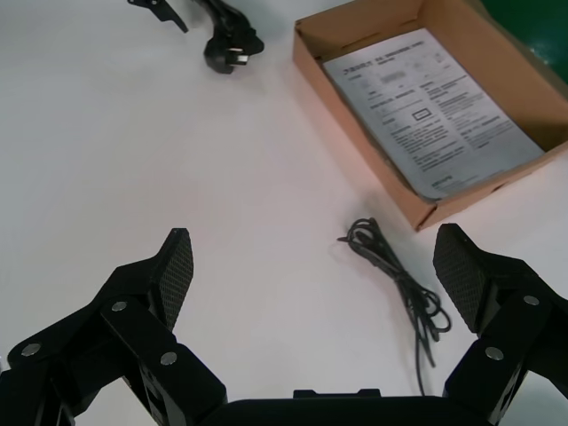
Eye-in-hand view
<question>Please determine how far apart point x=488, y=224 and point x=369, y=86 are. [inches]</question>
<answer>distance from point x=488, y=224 to point x=369, y=86 is roughly 7.9 inches</answer>
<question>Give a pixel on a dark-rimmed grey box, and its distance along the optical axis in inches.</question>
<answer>I don't see a dark-rimmed grey box.</answer>
<question>Compute the depth of the box located at x=363, y=145 in camera coordinates. [inches]</question>
<answer>The distance between the lens and the box located at x=363, y=145 is 15.4 inches.</answer>
